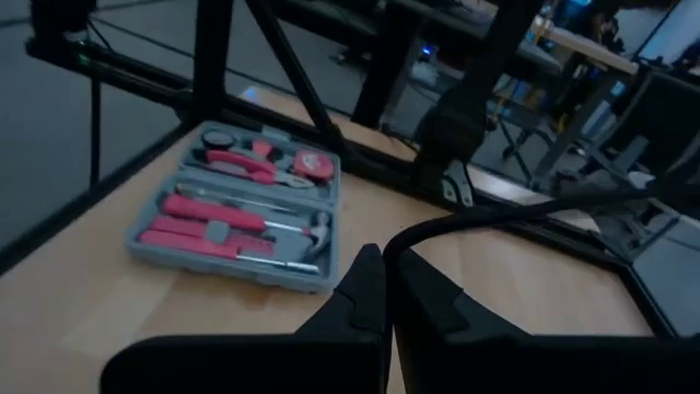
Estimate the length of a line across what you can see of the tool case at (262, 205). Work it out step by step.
True size ≈ 20.0 cm
Endpoints: (160, 186), (337, 219)
Size in pixels = √((337 - 160)² + (219 - 186)²) = 180 px
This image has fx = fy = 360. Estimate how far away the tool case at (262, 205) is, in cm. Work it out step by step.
Distance from the camera = focal length · true size / size in pixels = 360 · 20.0 / 180 = 40.0 cm
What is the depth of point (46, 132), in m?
1.53
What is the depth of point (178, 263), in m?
0.33
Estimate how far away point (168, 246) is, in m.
0.33
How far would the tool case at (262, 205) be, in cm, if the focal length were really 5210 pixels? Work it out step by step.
Distance from the camera = focal length · true size / size in pixels = 5210 · 20.0 / 180 = 578.9 cm
